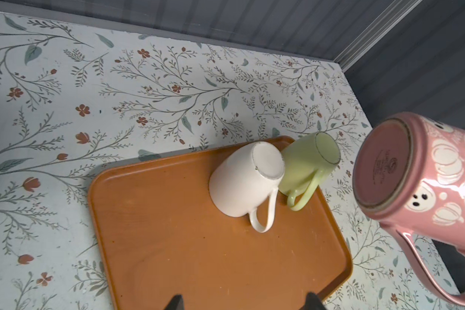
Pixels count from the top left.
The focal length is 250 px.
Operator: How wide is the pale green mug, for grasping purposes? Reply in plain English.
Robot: The real width of the pale green mug is roughly 8.3 cm.
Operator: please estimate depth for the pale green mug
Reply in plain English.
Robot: By my estimate, the pale green mug is 38.7 cm from the camera.
